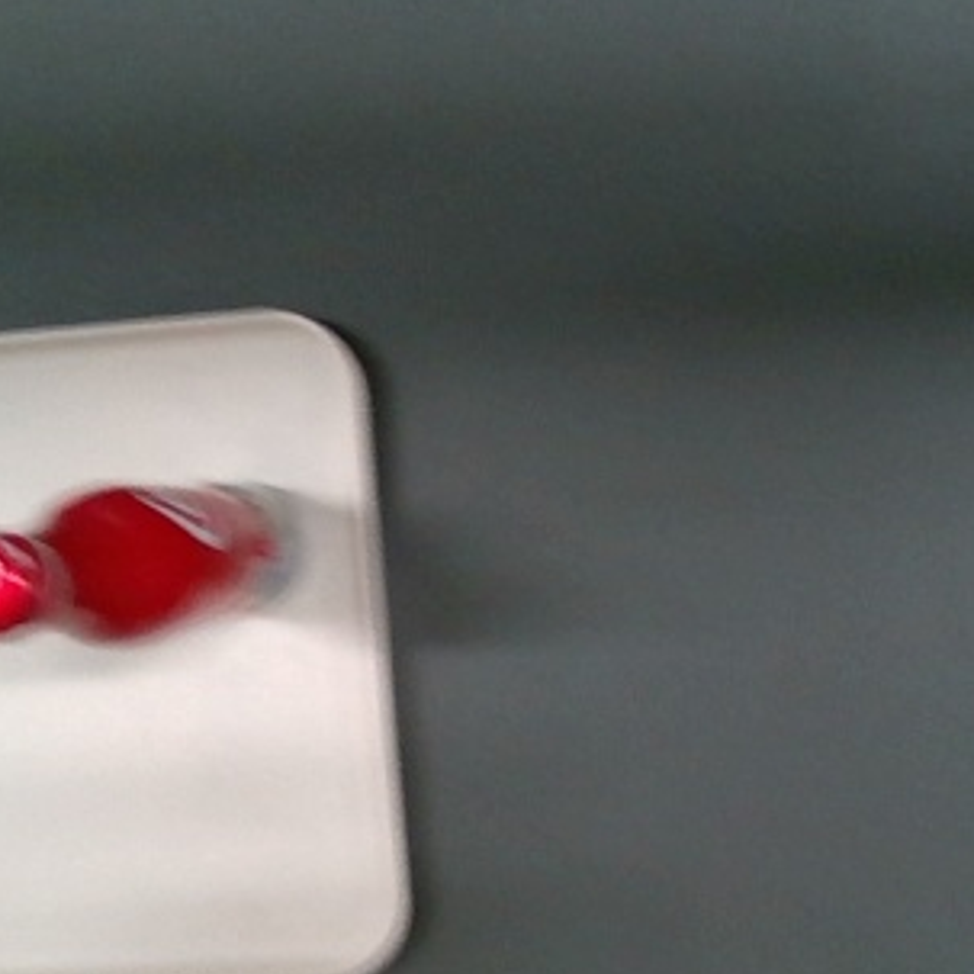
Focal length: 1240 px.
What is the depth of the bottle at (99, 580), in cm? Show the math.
Real span ≈ 4.4 cm
Edge pixels: (99, 490), (99, 638)
Apparent span = 638 − 490 = 148 px
Distance from the camera = focal length × real span ÷ apparent span = 1240 × 4.4 ÷ 148 = 36.9 cm
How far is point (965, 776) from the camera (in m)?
0.48
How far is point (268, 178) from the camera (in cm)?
47.8
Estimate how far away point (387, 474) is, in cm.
48.3
